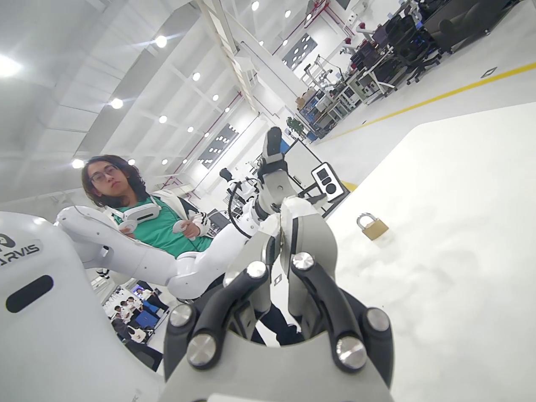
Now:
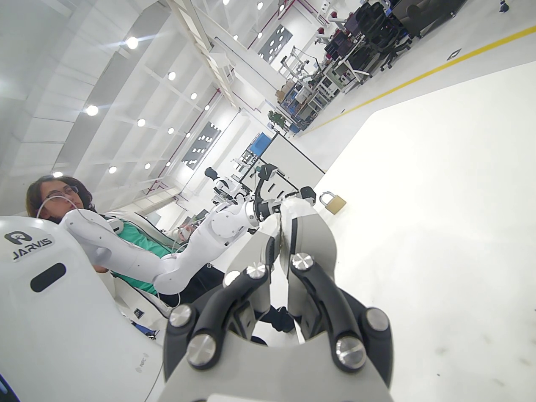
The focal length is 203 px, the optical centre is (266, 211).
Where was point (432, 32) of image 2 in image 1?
[463, 48]
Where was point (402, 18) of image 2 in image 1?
[433, 33]
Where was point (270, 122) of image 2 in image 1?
[287, 128]
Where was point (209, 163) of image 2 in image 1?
[224, 164]
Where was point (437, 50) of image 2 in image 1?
[469, 67]
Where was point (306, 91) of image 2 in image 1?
[327, 100]
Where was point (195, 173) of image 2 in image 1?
[209, 172]
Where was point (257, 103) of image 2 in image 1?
[276, 108]
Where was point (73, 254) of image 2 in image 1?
[63, 266]
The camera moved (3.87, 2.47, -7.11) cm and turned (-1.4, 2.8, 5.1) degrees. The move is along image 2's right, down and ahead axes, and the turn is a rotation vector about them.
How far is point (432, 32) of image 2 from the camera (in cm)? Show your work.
In image 1: (463, 48)
Lens distortion: too large to triangulate
Depth by eye ≈ 290.2 cm
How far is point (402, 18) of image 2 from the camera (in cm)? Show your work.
In image 1: (433, 33)
Lens distortion: too large to triangulate
Depth by eye ≈ 318.0 cm
